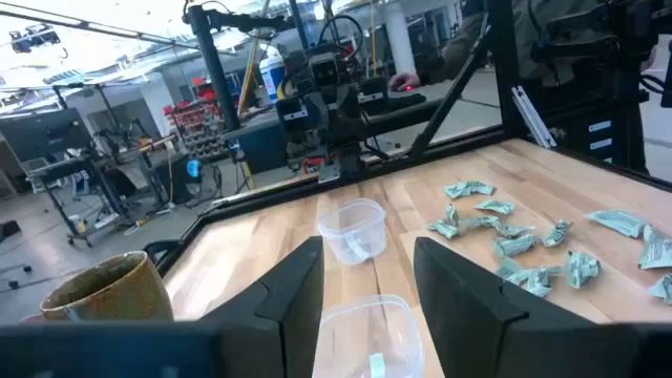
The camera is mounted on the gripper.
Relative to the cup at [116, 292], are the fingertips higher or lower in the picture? In the picture, the fingertips appear higher than the cup at [116, 292].
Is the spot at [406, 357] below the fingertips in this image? Yes.
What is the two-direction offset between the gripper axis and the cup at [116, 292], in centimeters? Shift 22.8 cm left and 14.8 cm down.
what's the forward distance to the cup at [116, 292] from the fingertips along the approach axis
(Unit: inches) The cup at [116, 292] is 7.0 in ahead.
